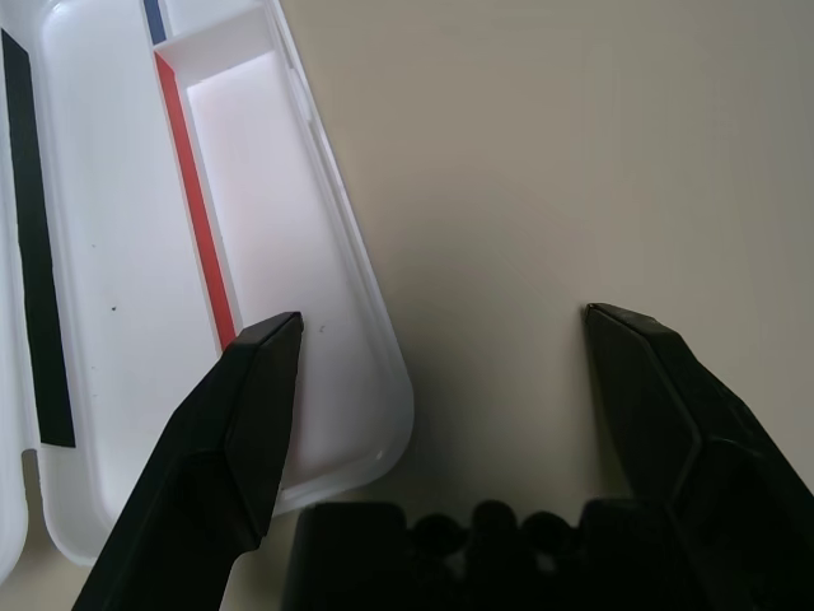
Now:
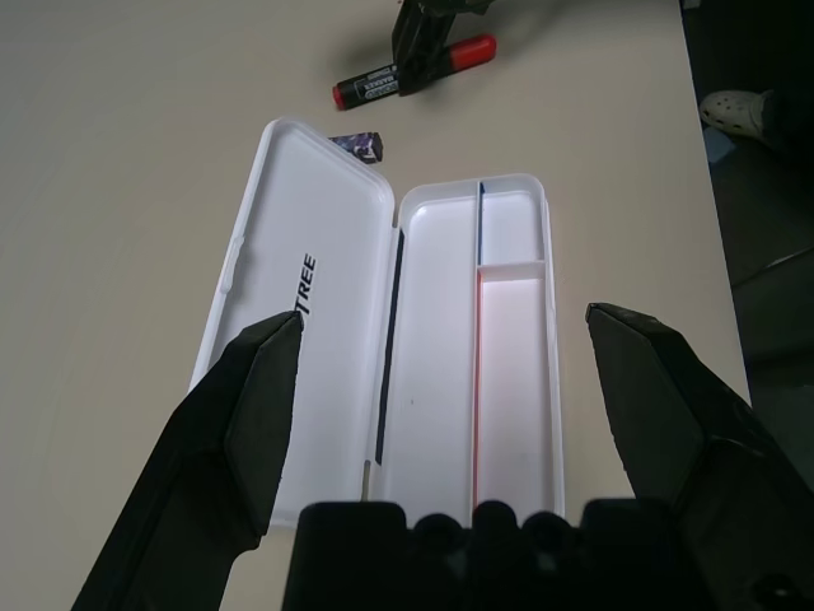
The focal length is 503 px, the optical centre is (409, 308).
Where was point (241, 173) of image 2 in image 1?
out of view
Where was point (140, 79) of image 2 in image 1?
out of view
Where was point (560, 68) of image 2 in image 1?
out of view
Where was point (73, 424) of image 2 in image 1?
out of view
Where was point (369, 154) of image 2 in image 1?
out of view
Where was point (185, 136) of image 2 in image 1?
out of view
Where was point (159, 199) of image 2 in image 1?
out of view
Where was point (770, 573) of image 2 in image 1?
on the gripper
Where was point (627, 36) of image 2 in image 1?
out of view
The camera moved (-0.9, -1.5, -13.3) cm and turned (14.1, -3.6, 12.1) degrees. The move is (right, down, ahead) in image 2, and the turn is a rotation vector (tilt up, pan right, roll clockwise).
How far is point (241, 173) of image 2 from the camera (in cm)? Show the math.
Match in image 1: out of view, so can't triangulate
Estimated depth ≈ 37.3 cm
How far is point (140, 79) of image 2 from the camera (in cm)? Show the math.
Match in image 1: out of view, so can't triangulate
Estimated depth ≈ 47.5 cm
